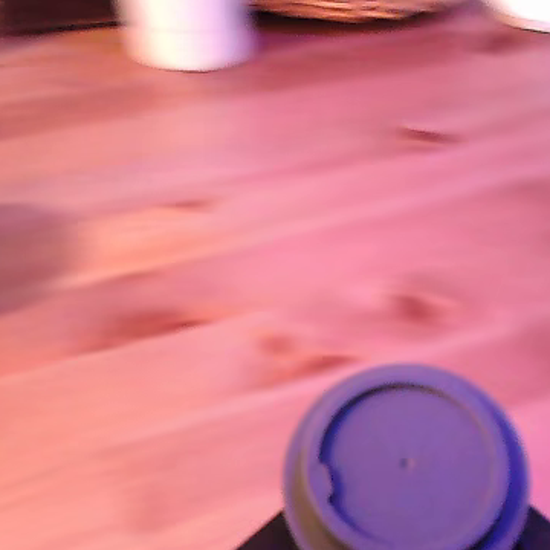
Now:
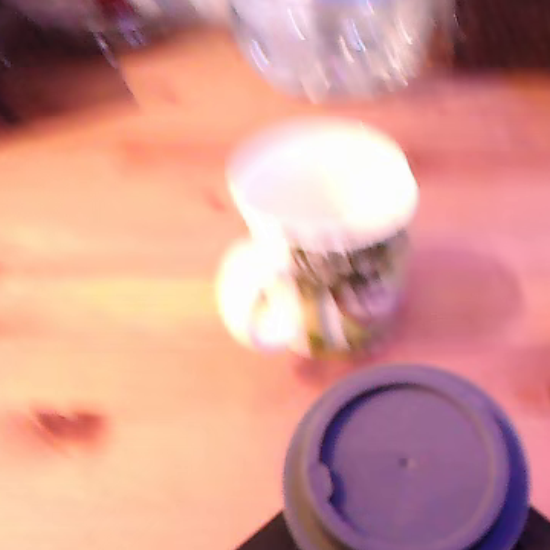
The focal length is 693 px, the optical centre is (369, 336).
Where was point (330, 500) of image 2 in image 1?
moved
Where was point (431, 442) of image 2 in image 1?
moved
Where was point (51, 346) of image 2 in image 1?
out of view
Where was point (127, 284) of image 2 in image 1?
out of view
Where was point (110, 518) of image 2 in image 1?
out of view
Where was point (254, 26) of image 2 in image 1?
out of view
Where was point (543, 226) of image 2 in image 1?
[108, 162]
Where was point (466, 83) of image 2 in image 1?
[19, 35]
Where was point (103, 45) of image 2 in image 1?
out of view
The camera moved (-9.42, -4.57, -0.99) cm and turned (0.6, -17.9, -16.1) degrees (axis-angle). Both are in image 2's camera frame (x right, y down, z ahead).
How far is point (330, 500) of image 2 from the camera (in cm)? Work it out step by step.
Same point in image 1: it moved, so can't triangulate
Estimated depth ≈ 9.2 cm
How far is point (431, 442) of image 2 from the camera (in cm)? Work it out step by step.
Same point in image 1: it moved, so can't triangulate
Estimated depth ≈ 9.8 cm
